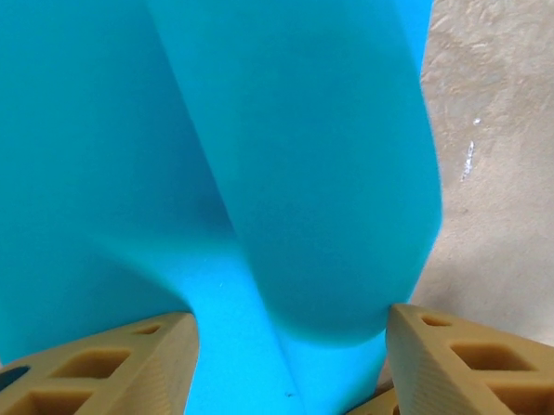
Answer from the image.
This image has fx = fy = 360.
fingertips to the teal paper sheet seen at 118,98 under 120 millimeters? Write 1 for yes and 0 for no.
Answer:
1
